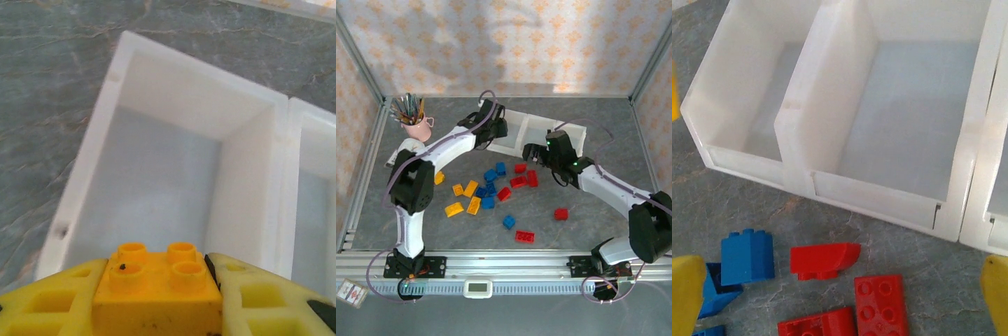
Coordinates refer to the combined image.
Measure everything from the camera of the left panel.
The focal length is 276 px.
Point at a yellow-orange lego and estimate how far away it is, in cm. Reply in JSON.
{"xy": [156, 283], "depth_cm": 6.8}
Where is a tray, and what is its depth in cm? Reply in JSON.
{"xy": [120, 67], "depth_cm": 16.1}
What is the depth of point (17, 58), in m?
0.228
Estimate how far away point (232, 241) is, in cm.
18.4
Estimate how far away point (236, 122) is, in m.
0.217
